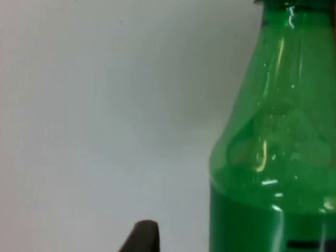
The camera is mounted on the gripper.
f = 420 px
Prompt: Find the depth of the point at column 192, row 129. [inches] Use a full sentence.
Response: Measured from the camera, the point at column 192, row 129 is 7.5 inches away.

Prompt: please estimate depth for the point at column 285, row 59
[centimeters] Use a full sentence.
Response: From where the picture was taken, the point at column 285, row 59 is about 14.6 centimeters away.

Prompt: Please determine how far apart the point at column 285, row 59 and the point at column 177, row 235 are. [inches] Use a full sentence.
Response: The distance of the point at column 285, row 59 from the point at column 177, row 235 is about 3.9 inches.

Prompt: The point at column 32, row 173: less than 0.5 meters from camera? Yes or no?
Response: Yes.

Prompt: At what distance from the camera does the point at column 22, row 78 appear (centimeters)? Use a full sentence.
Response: The z-distance from the camera to the point at column 22, row 78 is 18.9 centimeters.

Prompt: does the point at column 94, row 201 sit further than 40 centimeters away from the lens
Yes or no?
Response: No.

